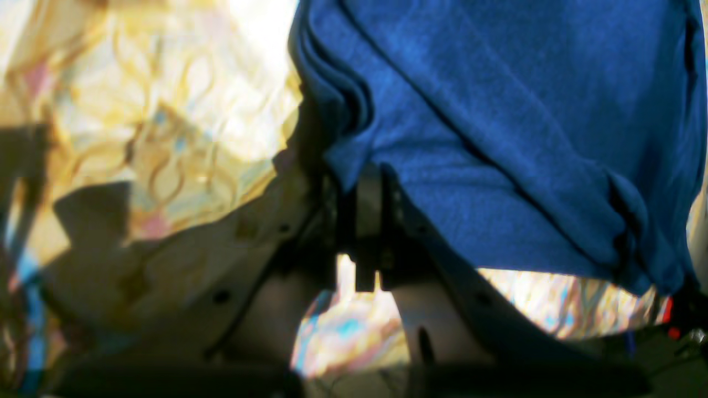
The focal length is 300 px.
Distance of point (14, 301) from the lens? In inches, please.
Estimated at 3.5 in.
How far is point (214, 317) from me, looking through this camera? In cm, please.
About 5.8 cm.
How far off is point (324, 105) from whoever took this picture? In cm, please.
It's about 11.3 cm away.
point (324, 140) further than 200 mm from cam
No
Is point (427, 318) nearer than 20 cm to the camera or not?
Yes
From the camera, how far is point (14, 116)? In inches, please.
I'd say 3.2 in.
